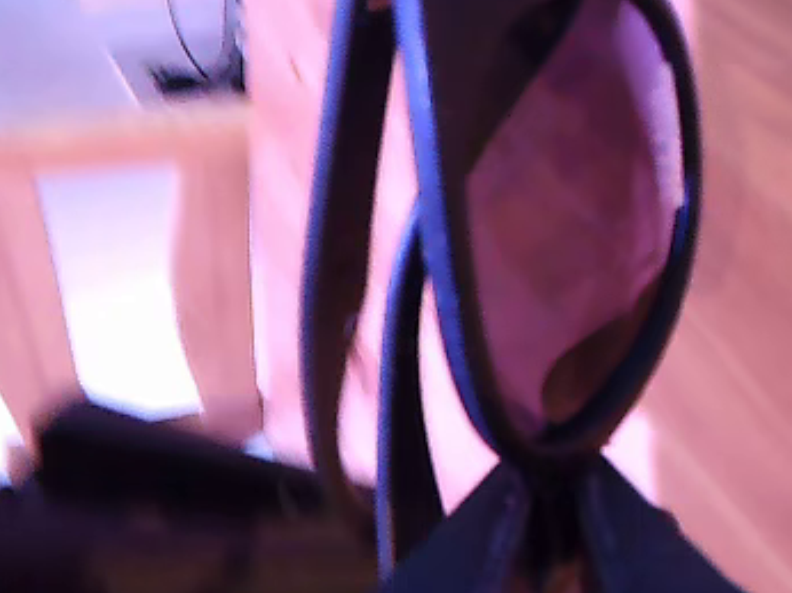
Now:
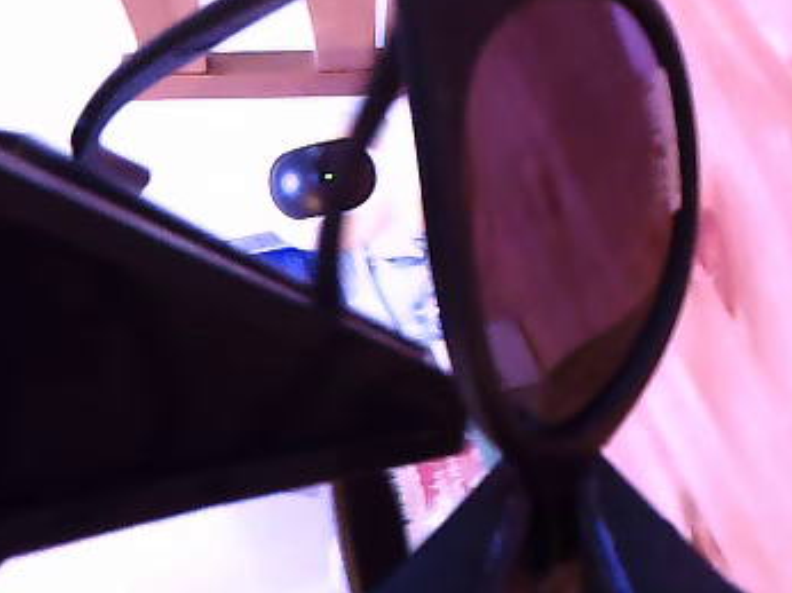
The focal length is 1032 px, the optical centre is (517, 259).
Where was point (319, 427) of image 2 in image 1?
moved
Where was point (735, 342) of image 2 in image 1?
out of view
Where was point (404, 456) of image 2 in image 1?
moved
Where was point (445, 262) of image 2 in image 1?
moved
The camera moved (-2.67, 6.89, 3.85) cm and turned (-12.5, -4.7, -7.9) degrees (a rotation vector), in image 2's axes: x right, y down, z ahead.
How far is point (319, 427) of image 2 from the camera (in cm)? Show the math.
Same point in image 1: it moved, so can't triangulate
Depth by eye ≈ 14.3 cm
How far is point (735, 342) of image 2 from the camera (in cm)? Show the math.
Same point in image 1: out of view, so can't triangulate
Depth by eye ≈ 36.2 cm
